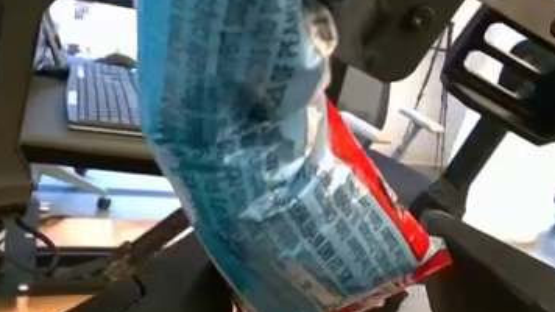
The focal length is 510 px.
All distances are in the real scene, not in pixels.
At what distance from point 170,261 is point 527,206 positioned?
144.75 inches

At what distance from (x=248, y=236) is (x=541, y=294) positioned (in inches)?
1.64

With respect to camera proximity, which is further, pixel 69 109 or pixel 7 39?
pixel 69 109

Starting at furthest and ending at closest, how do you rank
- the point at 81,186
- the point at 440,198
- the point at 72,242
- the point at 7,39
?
the point at 81,186
the point at 440,198
the point at 72,242
the point at 7,39

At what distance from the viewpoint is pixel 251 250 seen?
0.079 meters

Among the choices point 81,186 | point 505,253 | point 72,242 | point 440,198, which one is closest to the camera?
point 505,253

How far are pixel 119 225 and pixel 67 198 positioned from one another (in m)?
1.752

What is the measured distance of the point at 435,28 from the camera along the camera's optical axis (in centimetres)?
12.7

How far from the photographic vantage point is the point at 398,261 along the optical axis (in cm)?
8.3

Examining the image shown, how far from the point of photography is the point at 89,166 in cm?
87.4

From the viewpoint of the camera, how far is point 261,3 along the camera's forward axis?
0.209ft

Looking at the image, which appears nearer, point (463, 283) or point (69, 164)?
point (463, 283)

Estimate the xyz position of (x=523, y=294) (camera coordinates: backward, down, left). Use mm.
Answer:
(-69, 19, -33)

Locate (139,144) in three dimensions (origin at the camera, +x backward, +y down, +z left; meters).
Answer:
(-0.898, -0.021, 0.246)

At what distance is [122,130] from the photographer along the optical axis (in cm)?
91.1

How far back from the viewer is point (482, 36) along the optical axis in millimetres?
157

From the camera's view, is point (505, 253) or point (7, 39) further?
point (7, 39)

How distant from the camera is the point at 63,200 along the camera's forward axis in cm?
228.2

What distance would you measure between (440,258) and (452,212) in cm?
75.9

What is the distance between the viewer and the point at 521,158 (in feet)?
10.266

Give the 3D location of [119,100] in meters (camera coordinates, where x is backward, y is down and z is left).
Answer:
(-1.025, -0.113, 0.324)

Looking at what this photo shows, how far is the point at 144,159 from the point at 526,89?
81.3cm

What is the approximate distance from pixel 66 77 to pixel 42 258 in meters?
0.616
